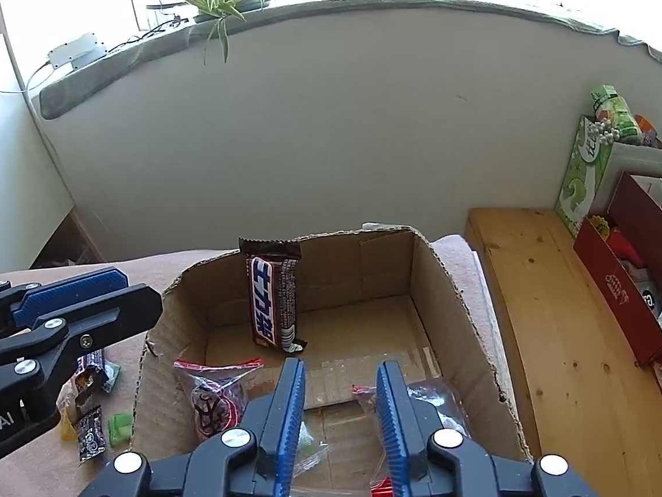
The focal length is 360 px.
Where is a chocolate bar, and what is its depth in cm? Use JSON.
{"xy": [269, 261], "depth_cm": 20.6}
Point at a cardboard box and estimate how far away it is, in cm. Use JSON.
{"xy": [596, 164], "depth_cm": 51.6}
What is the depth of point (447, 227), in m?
0.767
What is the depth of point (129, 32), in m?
0.931
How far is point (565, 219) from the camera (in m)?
0.665
